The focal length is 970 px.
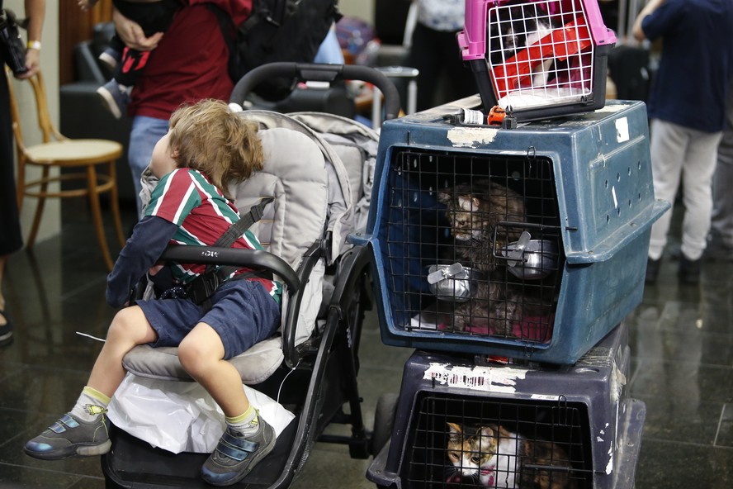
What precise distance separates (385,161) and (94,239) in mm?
3664

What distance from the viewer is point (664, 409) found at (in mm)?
3436

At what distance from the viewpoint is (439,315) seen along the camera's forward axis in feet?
8.20

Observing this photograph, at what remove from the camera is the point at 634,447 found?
2574 millimetres

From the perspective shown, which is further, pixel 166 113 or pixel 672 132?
pixel 672 132

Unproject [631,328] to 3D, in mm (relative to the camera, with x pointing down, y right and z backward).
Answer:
(369, 1165, -4254)

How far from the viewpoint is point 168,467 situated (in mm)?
2293

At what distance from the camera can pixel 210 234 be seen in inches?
94.5

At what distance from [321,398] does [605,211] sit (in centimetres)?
85

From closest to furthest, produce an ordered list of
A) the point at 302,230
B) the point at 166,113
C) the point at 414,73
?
the point at 302,230 → the point at 166,113 → the point at 414,73

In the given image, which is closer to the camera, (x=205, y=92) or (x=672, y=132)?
(x=205, y=92)

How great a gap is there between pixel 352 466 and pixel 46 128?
2.97 metres

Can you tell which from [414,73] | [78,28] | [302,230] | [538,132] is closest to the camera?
[538,132]

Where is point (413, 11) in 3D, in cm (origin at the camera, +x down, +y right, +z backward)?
(-177, 35, -734)

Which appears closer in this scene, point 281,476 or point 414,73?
point 281,476

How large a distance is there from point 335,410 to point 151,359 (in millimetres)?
621

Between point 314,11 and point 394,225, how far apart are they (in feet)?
4.69

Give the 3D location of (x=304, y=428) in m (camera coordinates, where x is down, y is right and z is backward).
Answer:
(0.43, -0.15, -2.28)

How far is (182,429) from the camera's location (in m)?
2.32

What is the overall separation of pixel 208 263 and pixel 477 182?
682 mm

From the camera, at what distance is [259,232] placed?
2633mm

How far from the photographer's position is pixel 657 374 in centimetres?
375

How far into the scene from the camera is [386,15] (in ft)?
29.7
